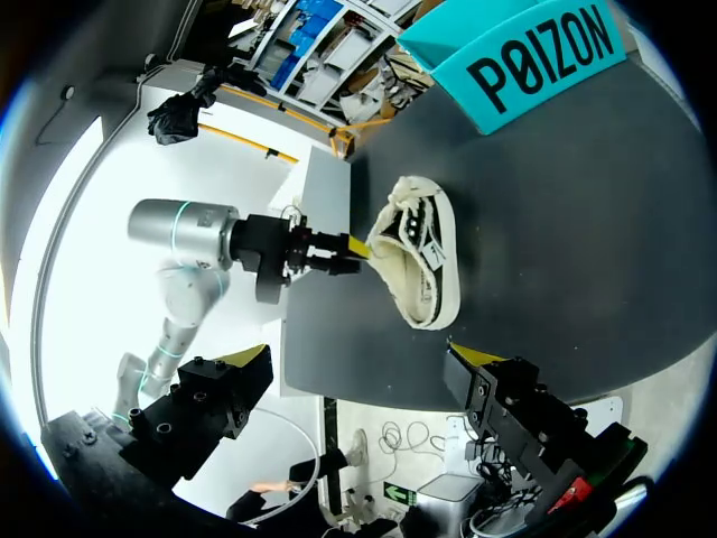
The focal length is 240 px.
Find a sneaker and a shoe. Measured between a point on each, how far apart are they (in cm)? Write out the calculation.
Sneaker: pixel (411, 238), depth ≈ 28.9 cm
Shoe: pixel (356, 456), depth ≈ 127.3 cm
Gap in the image plane ≈ 138.4 cm
Depth gap = 127.3 − 28.9 = 98.4 cm
Straight-line distance = √(gap in the image plane² + depth gap²) = √(138.4² + 98.4²) = 169.8 cm
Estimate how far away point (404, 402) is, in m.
0.333
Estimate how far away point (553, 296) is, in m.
0.202
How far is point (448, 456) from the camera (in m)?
0.759
